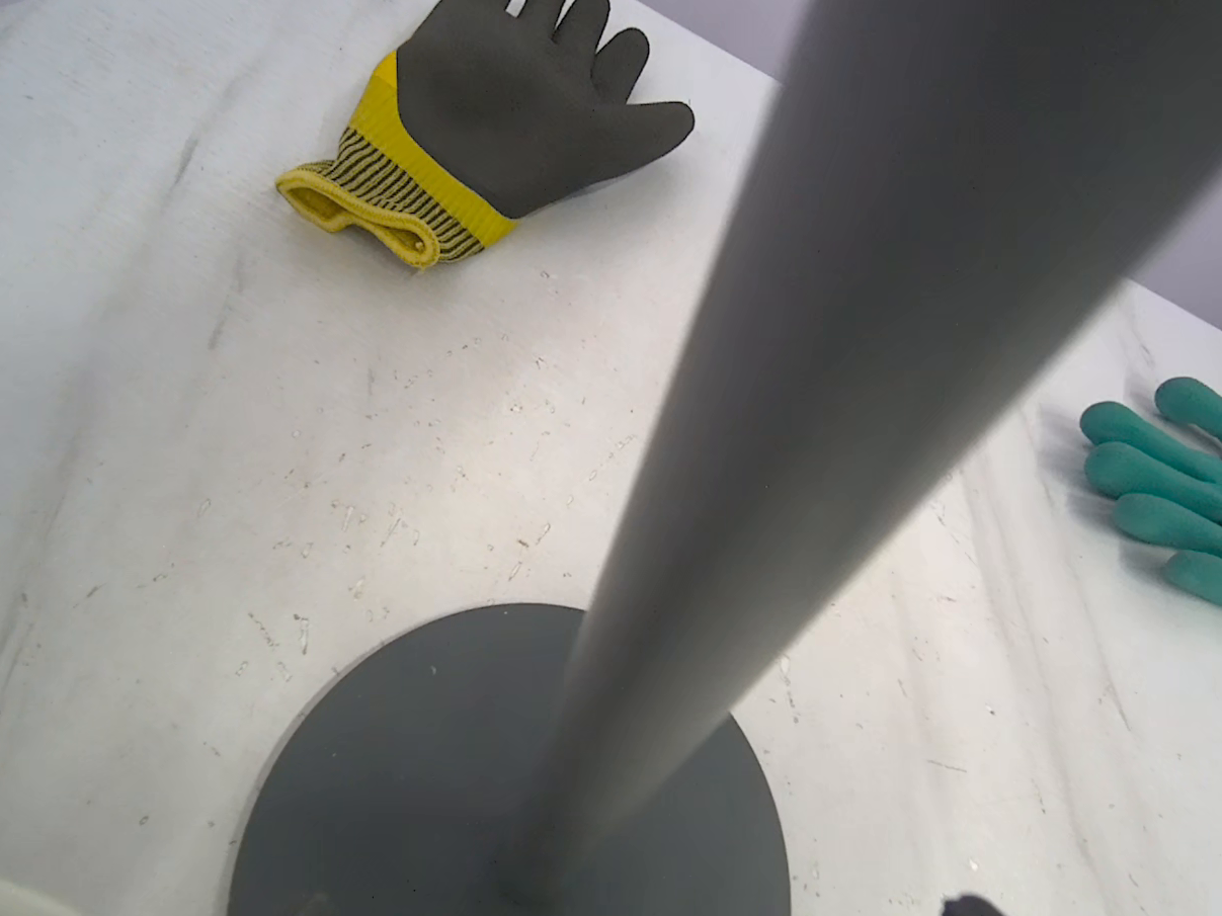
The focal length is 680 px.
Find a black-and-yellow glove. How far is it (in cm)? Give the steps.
Location: (495, 119)
Opposite edges: (398, 48), (548, 202)
Size in the image = √((548 − 398)² + (202 − 48)²) = 215 px
Actual size ≈ 8.9 cm
Depth = focal length × actual size ÷ size in the image = 680 × 8.9 ÷ 215 = 28.1 cm
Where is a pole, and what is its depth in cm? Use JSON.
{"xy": [1022, 98], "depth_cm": 3.7}
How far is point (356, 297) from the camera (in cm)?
26.1
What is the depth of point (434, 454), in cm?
23.5
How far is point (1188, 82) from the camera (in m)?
0.04
